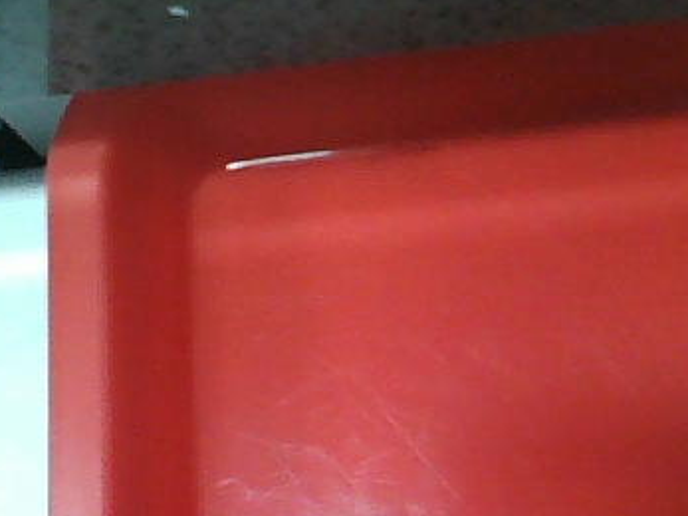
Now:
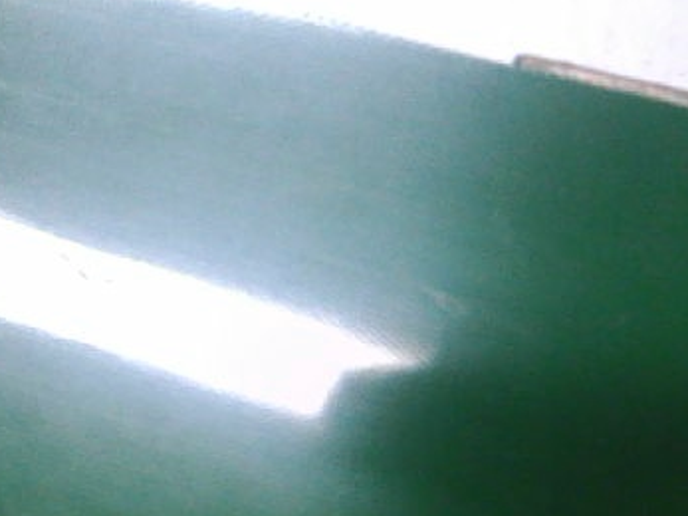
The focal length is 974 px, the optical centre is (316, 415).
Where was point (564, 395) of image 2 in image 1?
out of view
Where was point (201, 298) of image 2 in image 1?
out of view
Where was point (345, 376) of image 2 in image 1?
out of view
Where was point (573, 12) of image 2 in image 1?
out of view
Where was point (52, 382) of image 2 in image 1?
out of view
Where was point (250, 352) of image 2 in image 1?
out of view
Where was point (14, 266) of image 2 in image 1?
out of view
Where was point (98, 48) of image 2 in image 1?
out of view
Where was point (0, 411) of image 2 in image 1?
out of view
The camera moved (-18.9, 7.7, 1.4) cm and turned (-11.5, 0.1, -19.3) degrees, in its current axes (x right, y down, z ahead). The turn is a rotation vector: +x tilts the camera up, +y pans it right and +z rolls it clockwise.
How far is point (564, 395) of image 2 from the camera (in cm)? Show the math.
Same point in image 1: out of view, so can't triangulate
Estimated depth: about 15.6 cm
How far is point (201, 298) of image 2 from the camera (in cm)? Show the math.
Same point in image 1: out of view, so can't triangulate
Estimated depth: about 16.3 cm
